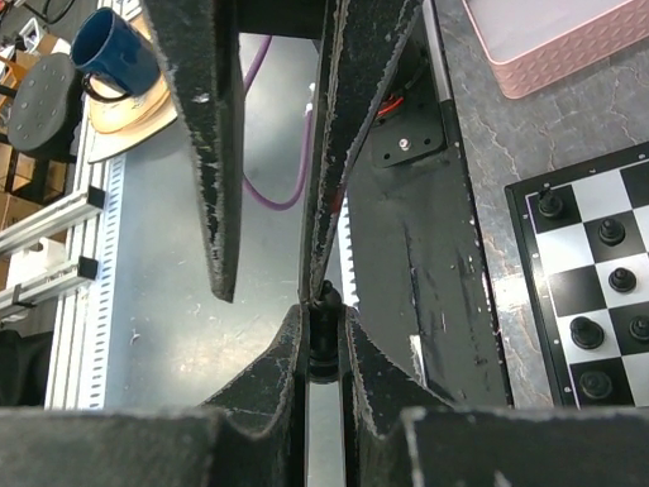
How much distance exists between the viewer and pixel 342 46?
96mm

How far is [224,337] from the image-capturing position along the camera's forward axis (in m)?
0.51

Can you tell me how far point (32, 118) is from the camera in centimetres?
139.3

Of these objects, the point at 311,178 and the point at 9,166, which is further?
the point at 9,166

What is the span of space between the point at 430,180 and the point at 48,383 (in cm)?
56.6

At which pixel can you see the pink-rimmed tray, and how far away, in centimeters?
(587, 5), 40.8 centimeters

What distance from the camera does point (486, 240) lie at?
396mm

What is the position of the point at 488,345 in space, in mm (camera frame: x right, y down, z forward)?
(124, 77, 369)

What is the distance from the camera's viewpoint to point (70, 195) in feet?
2.34

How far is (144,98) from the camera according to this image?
26.66 inches

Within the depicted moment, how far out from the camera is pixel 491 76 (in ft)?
1.44

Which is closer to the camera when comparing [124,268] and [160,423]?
[160,423]

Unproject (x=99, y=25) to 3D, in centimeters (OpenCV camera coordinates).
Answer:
(-29.8, -28.8, 65.8)

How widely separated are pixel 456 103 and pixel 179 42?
15.57 inches

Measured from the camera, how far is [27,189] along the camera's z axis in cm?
234.8

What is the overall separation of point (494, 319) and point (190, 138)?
32.5 centimetres

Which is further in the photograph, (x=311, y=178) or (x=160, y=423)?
(x=311, y=178)

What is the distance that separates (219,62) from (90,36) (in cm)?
67.9
